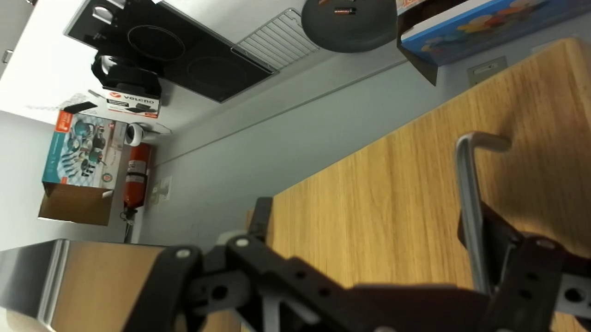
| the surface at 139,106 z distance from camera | 120 cm |
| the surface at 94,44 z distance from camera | 99 cm |
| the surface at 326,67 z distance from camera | 104 cm |
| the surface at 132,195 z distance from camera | 176 cm |
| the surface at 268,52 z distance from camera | 103 cm |
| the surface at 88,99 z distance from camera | 133 cm |
